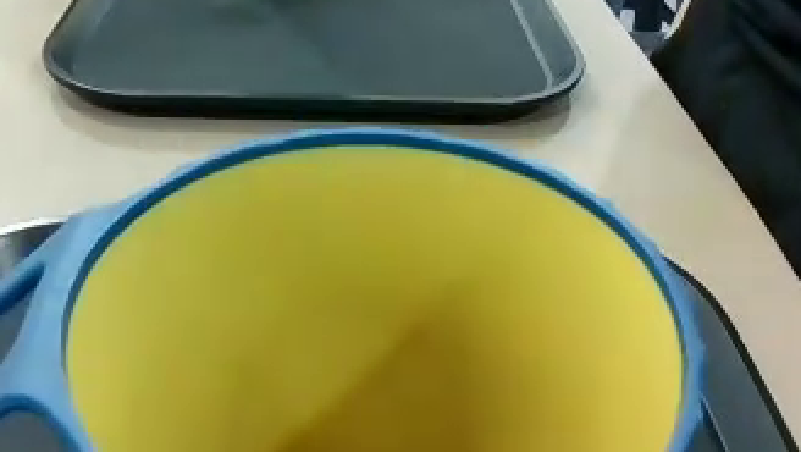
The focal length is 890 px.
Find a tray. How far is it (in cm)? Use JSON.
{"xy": [440, 32], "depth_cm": 47.2}
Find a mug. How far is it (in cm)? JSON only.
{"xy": [365, 382], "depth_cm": 14.5}
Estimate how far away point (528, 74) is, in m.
0.435
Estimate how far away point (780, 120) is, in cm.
37.1
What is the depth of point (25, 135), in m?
0.372
